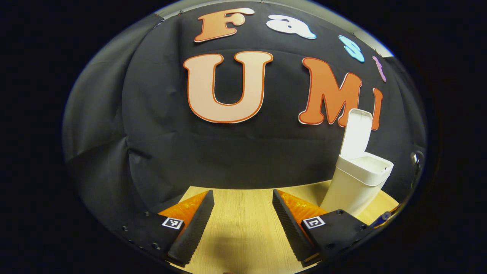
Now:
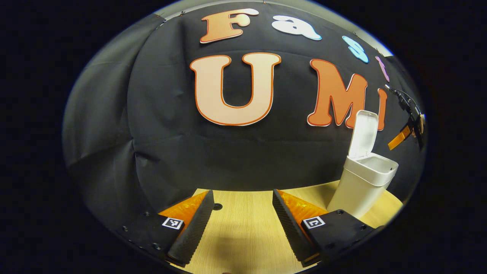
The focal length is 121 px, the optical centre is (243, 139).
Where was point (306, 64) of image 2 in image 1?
[298, 62]
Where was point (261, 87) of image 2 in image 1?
[253, 85]
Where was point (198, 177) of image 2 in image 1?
[191, 174]
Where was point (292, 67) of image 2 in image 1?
[284, 65]
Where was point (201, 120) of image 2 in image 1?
[193, 117]
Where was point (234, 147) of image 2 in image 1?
[225, 145]
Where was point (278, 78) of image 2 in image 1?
[269, 76]
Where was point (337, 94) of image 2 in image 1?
[330, 93]
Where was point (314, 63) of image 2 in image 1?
[306, 62]
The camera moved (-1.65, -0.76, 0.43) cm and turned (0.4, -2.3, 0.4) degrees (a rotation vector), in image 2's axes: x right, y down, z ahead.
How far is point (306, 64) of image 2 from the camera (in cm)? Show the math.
Same point in image 1: (298, 62)
Lens distortion: too large to triangulate
Depth ≈ 35.2 cm
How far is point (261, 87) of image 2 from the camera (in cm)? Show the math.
Same point in image 1: (253, 85)
Lens distortion: too large to triangulate
Depth ≈ 40.2 cm
